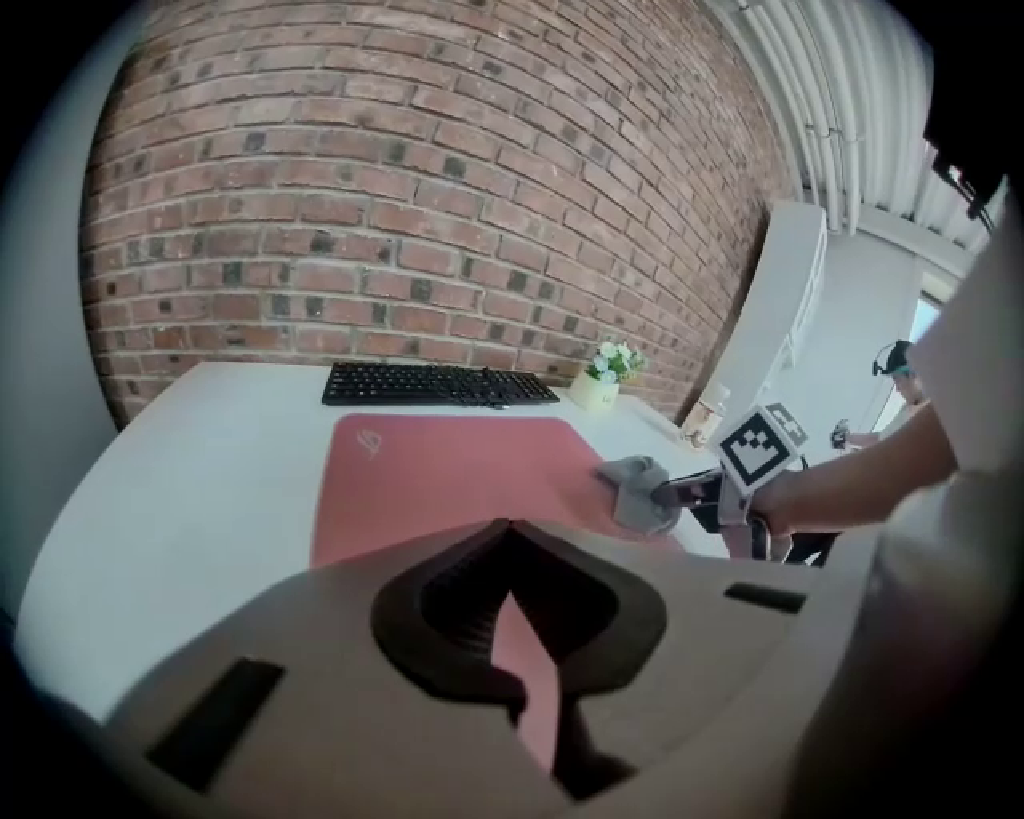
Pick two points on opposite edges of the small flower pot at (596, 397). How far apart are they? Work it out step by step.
Physical size ≈ 10.8 cm
Edges: (572, 386), (613, 400)
Size in pixels = √((613 − 572)² + (400 − 386)²) = 43 px
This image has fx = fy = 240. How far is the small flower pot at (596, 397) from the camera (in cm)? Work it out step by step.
Depth = focal length × physical size / size in pixels = 240 × 10.8 / 43 = 60.3 cm
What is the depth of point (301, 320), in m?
0.346
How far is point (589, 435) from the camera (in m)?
0.453
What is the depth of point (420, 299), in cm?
42.4
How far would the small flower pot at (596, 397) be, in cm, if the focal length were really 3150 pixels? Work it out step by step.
Depth = focal length × physical size / size in pixels = 3150 × 10.8 / 43 = 791.2 cm
